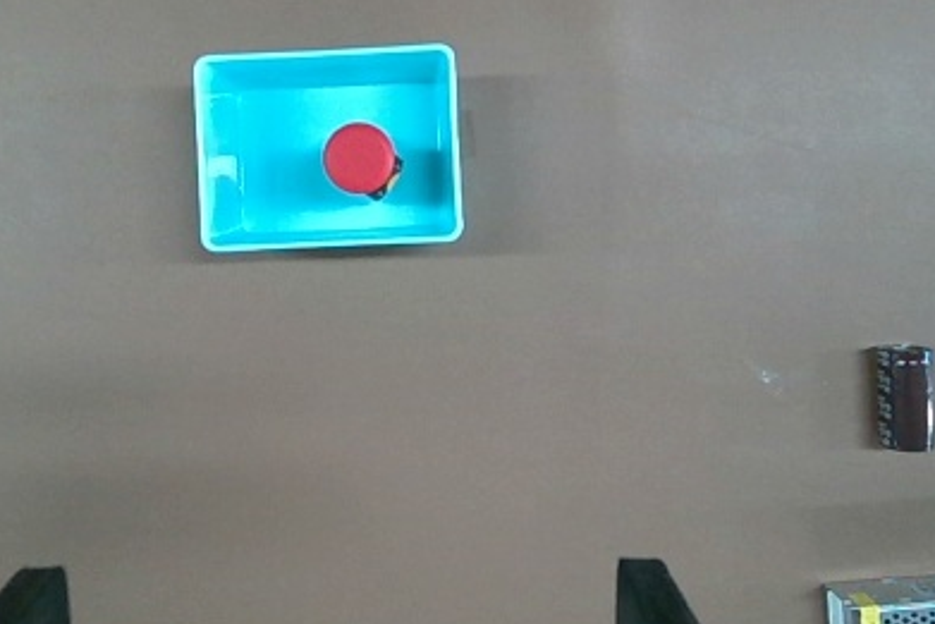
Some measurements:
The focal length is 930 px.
| the cyan box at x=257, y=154 side relative to gripper (left/right) | left |
| Up or down in image to aim the fingers at the cyan box | up |
| the red button distance from fingertips (cm) | 35 |
| the cyan box forward distance from tips along the tool axis (cm) | 42 |
